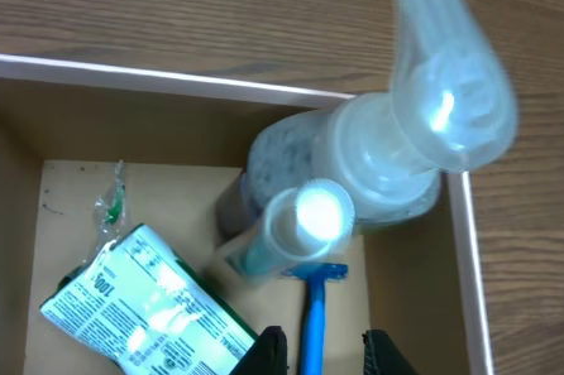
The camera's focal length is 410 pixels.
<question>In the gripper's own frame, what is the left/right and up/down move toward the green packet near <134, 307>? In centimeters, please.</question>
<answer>Left 9 cm, then down 5 cm.</answer>
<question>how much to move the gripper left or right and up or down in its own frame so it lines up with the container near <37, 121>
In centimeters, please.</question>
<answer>Left 12 cm, then up 3 cm.</answer>
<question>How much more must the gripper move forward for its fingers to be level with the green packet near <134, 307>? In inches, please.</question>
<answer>3 in.</answer>
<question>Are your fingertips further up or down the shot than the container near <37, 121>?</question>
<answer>Down.</answer>
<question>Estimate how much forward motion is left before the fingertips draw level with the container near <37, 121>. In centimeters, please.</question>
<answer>9 cm.</answer>
